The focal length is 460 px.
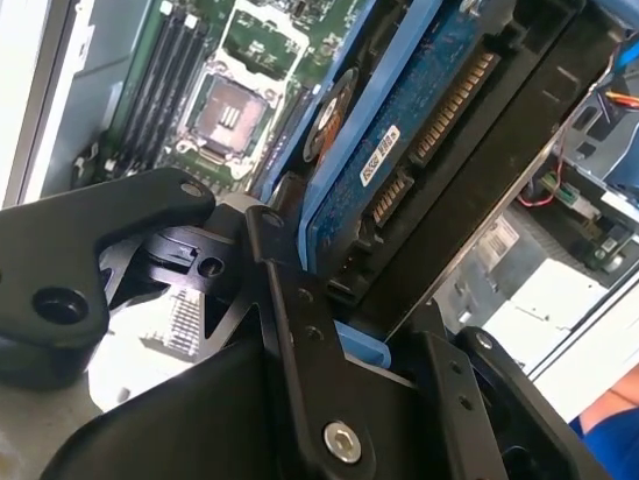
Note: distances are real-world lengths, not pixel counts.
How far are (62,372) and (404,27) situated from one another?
10.8 centimetres

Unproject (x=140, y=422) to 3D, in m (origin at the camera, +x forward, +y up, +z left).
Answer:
(0.062, -0.025, 0.024)

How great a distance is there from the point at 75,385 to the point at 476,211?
7.9 cm

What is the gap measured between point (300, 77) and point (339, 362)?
36.3 centimetres

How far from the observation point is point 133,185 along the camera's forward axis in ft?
0.324

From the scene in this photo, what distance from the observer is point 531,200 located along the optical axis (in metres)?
0.376

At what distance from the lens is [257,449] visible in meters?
0.067

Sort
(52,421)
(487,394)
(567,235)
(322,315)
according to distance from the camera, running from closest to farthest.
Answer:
(52,421), (322,315), (487,394), (567,235)

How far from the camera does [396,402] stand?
0.299ft

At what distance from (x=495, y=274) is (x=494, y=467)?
0.319 m

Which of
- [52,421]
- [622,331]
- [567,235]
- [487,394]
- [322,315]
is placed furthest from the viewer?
[567,235]

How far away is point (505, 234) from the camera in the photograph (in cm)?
38.8

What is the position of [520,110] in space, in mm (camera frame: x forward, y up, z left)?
(88, 25, -38)

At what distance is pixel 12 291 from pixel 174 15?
0.361 metres

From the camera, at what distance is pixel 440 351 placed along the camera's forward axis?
0.102m

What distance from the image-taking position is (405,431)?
0.085 m

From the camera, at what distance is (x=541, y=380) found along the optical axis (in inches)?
15.24

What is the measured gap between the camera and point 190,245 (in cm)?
10.4

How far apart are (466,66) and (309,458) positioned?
0.075 meters

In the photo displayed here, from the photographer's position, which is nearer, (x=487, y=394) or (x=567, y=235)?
(x=487, y=394)

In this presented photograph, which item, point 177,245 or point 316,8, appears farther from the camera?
point 316,8

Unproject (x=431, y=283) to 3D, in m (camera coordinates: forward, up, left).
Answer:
(0.105, -0.010, -0.025)

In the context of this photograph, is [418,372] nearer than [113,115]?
Yes
